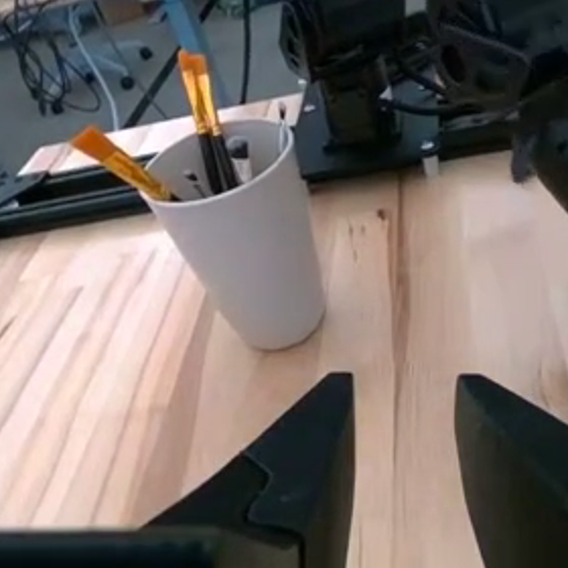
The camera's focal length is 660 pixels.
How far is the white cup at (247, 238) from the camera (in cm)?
36.4
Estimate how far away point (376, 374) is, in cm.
37.3
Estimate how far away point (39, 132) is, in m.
3.117
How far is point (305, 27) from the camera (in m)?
0.453
